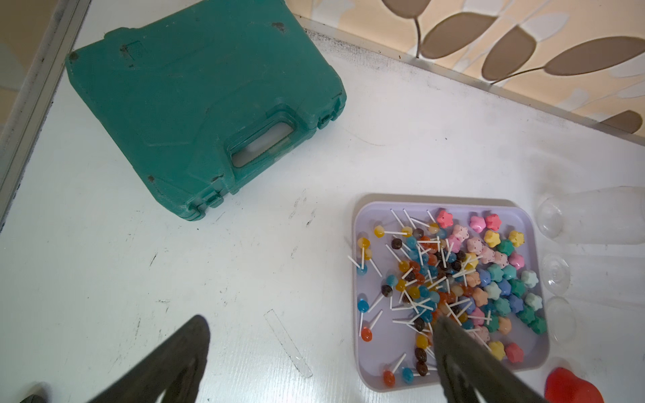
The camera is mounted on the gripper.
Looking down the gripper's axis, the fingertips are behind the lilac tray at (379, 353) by 11 cm.
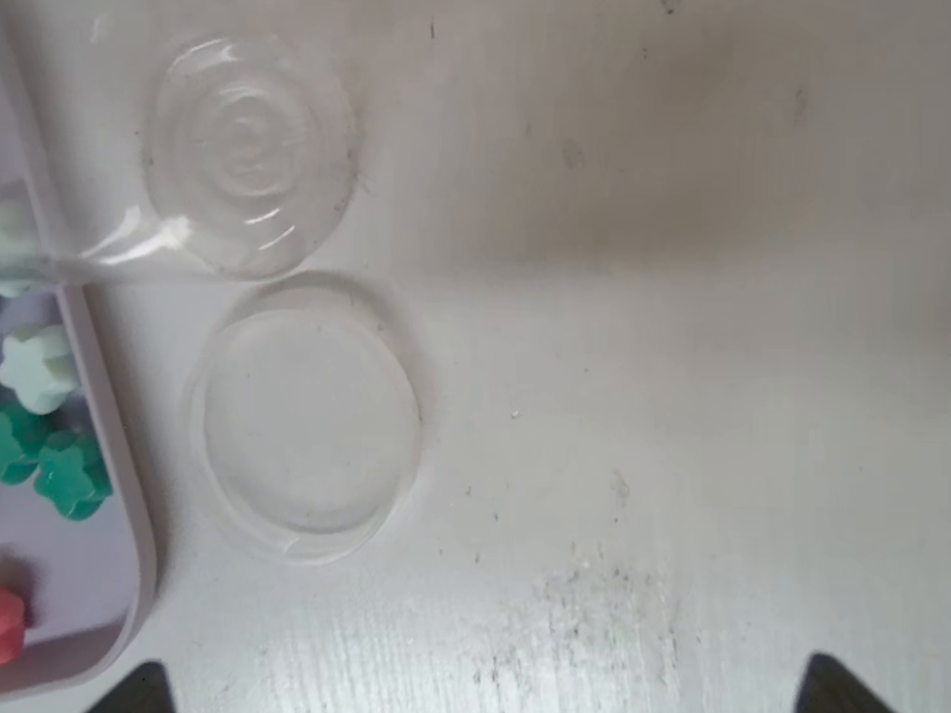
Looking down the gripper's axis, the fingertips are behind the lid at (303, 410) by 9 cm.
